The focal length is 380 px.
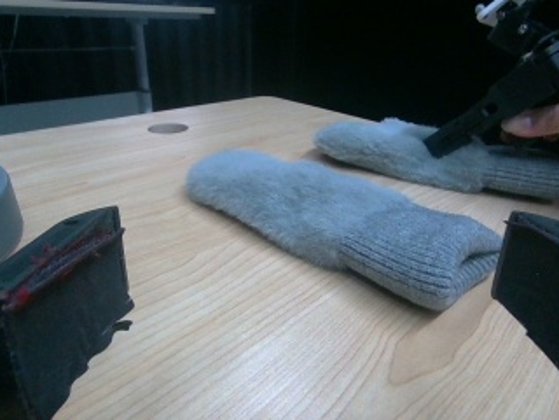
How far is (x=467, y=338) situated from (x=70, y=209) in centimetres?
26.9

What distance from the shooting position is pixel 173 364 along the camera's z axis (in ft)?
0.524

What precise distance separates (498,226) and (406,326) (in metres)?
0.146

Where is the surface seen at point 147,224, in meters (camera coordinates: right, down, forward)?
(-0.092, 0.010, 0.263)

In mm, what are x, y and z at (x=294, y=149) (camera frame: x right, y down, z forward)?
(16, -67, 422)

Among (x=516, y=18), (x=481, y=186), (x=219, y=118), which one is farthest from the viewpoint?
(x=219, y=118)

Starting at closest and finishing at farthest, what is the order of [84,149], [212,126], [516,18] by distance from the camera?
[516,18] → [84,149] → [212,126]

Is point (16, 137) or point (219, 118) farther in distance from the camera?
point (219, 118)

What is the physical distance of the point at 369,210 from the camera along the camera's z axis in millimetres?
239

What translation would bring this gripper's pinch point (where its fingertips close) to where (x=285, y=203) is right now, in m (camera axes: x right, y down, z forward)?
(-0.004, -0.012, 0.136)

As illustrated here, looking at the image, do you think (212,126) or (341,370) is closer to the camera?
(341,370)

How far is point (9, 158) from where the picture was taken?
0.365 meters

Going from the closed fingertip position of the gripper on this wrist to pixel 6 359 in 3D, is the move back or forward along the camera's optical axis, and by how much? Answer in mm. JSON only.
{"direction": "back", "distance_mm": 58}

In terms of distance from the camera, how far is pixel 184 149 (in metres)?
0.407

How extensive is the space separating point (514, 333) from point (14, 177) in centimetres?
38.1

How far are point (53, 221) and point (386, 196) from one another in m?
0.231

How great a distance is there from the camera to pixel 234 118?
1.775ft

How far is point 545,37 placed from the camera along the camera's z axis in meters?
0.276

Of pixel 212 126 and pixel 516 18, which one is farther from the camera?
pixel 212 126

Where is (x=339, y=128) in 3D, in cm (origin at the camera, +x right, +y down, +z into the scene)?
(6.0, -8.1, 37.9)

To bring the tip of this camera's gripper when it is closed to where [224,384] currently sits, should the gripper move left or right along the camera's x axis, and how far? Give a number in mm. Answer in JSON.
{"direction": "left", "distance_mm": 30}

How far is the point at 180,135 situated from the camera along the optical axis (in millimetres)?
454

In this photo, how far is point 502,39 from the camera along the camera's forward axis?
0.298 metres

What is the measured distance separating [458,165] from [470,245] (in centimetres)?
16.9

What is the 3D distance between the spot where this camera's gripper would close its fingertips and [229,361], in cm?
8.2

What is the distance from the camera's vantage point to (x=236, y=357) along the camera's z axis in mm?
165

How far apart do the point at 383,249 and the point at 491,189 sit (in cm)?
20.6
